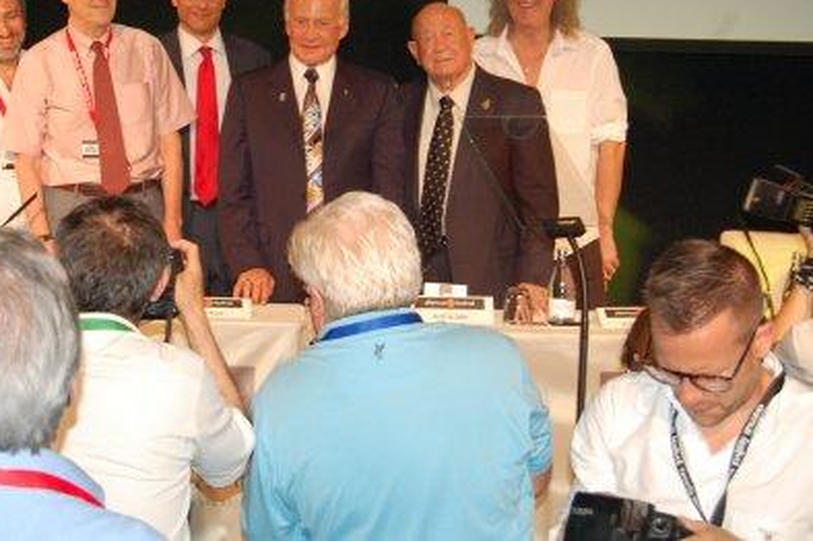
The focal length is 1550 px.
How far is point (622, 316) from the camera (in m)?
3.778
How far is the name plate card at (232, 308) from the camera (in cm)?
384.8
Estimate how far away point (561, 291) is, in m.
3.812
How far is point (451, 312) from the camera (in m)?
3.750
